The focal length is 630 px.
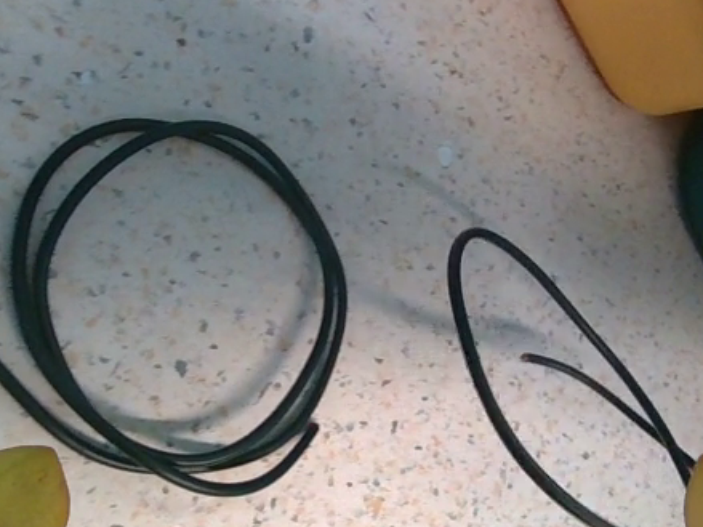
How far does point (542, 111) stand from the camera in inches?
9.97

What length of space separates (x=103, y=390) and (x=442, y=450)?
113 millimetres

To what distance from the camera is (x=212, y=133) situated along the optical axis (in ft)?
0.541

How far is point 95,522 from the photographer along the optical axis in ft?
0.476

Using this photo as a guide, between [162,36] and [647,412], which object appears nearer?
[162,36]

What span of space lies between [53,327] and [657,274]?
26.5 cm

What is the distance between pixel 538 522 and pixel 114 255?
182 millimetres

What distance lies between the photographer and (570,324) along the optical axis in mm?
255

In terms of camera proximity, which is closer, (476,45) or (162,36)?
(162,36)

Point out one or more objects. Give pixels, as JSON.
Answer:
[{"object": "black cable", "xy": [338, 292]}]

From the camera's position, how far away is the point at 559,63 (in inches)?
10.36

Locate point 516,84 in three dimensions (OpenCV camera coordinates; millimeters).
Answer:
(66, -72, 246)

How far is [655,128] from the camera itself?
1.006 feet

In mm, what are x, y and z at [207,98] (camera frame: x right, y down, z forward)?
(-39, -45, 169)

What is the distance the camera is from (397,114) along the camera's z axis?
0.208 m

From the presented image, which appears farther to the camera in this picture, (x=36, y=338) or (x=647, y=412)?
(x=647, y=412)

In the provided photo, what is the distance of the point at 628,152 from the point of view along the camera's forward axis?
290 millimetres

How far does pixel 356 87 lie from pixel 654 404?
0.205m
